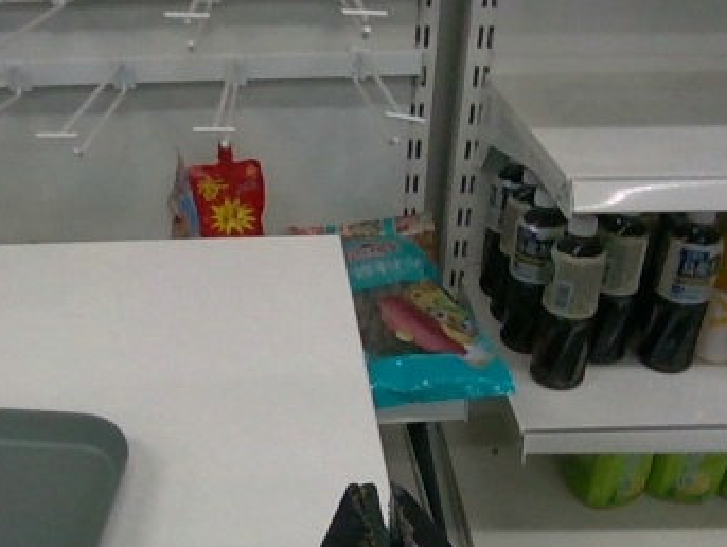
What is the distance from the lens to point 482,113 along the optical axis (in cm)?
109.3

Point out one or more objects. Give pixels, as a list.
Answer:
- white shelf (702, 155)

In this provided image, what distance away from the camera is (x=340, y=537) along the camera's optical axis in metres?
0.086

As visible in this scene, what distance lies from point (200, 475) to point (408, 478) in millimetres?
813

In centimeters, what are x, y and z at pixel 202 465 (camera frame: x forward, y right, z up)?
(42.8, -8.3, -9.9)

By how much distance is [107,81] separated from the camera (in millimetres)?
1008

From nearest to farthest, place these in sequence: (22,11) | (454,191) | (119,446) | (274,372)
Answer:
(119,446)
(274,372)
(22,11)
(454,191)

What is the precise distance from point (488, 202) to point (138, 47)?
19.19 inches

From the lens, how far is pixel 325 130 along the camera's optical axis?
42.91 inches

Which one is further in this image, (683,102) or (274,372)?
(683,102)

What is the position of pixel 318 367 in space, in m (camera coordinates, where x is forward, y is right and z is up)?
(0.509, -0.027, -0.057)

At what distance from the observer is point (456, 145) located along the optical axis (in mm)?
1118

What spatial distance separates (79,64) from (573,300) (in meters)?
0.630

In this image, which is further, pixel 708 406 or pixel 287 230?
pixel 287 230

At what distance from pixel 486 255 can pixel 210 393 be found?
2.371 ft

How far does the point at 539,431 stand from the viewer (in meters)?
0.943

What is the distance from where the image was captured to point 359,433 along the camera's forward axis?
0.459 m

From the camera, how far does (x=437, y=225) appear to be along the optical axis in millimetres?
1194
